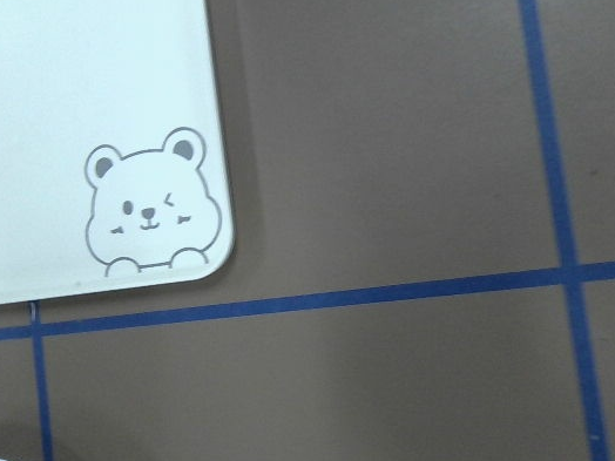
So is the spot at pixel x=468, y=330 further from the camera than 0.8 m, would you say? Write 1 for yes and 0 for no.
0
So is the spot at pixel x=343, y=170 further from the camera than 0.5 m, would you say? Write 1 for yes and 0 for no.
0
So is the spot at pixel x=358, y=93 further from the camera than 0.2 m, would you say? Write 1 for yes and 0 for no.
1
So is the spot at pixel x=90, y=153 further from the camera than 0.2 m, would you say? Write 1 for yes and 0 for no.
1
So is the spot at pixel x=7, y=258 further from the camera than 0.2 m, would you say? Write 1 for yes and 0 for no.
1
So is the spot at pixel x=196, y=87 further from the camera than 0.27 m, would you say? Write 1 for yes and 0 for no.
1
